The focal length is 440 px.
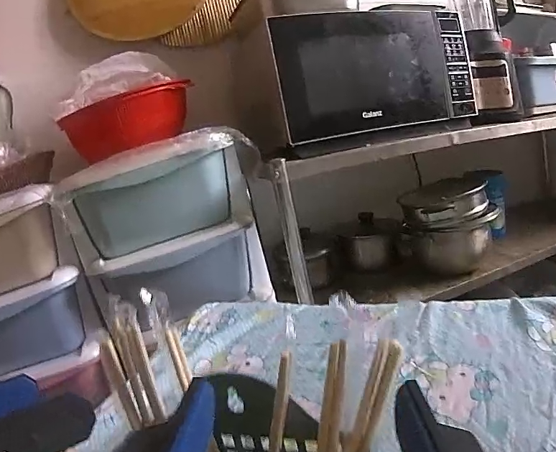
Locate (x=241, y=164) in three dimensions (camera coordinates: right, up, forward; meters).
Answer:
(-0.071, 0.120, 0.857)

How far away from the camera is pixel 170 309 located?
830mm

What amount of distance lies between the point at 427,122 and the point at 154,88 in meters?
0.561

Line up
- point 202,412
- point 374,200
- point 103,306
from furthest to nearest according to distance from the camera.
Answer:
point 374,200, point 103,306, point 202,412

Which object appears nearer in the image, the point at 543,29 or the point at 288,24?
the point at 288,24

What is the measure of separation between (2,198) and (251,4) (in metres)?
0.627

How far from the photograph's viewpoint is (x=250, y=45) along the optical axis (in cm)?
89.6

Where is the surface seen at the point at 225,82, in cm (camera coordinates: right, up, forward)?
(-13.6, 37.2, 109.9)

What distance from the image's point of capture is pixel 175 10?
100.2cm

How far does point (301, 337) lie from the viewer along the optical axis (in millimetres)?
603

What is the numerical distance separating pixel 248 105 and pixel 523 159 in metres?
1.058

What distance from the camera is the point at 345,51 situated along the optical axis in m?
0.823

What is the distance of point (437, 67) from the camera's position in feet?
2.927

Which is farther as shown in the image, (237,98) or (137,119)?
(237,98)

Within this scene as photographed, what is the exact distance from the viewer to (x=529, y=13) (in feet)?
3.710

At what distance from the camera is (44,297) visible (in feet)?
2.461

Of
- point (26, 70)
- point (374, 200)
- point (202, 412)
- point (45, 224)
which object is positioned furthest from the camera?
point (374, 200)

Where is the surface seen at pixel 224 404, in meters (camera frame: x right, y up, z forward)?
(-0.034, -0.110, 0.257)

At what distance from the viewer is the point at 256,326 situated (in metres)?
0.668

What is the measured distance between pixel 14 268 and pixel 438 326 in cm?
75.2

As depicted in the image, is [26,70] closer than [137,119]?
No

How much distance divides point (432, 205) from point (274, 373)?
0.603m

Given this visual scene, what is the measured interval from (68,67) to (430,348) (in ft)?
3.367
